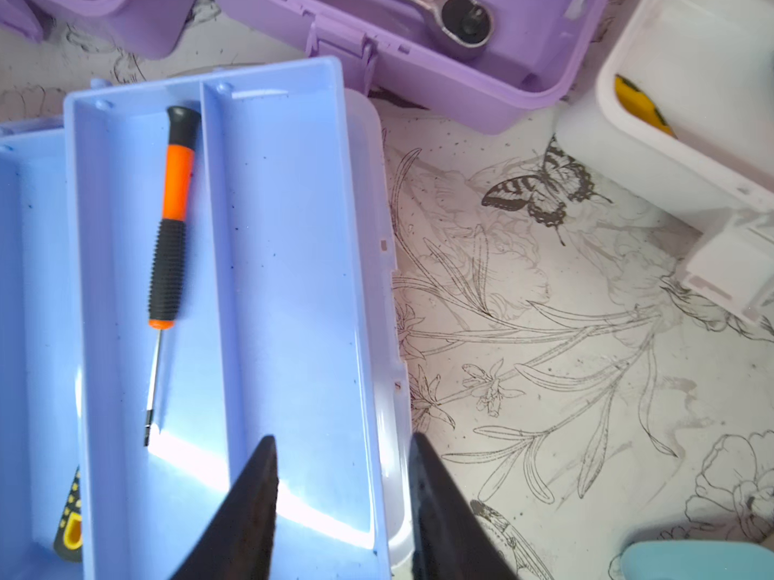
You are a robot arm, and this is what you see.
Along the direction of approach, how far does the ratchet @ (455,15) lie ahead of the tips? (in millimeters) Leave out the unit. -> 244
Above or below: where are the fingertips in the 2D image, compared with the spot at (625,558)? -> above
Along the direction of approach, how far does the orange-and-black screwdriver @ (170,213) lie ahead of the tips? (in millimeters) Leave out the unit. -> 93
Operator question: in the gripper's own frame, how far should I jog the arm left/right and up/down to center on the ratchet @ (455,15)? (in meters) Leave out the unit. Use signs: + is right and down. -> [0.079, -0.111]
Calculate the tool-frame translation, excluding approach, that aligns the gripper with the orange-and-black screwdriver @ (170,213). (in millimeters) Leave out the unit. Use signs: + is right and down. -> [-80, -27]
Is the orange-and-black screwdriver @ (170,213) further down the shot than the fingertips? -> no
